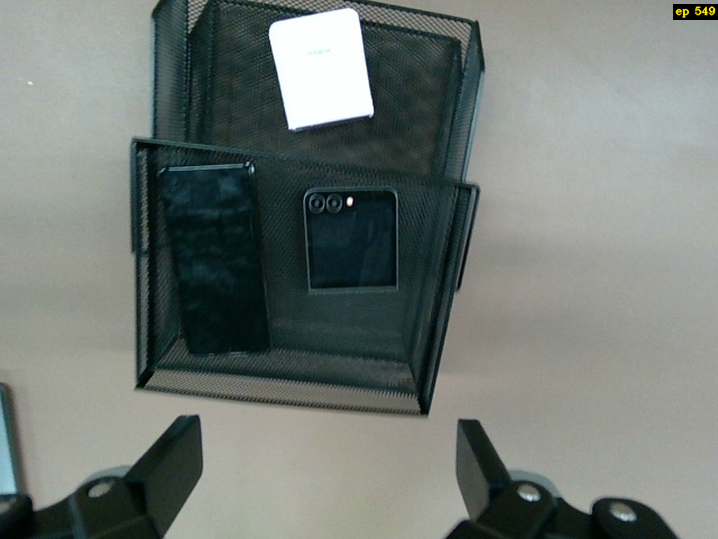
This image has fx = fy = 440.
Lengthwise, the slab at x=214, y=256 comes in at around 15.5 centimetres.
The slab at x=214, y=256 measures 7.2 centimetres across.
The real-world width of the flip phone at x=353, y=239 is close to 7.2 centimetres.
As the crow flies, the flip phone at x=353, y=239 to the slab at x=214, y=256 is 11.0 centimetres.
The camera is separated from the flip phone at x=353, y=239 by 34.0 centimetres.
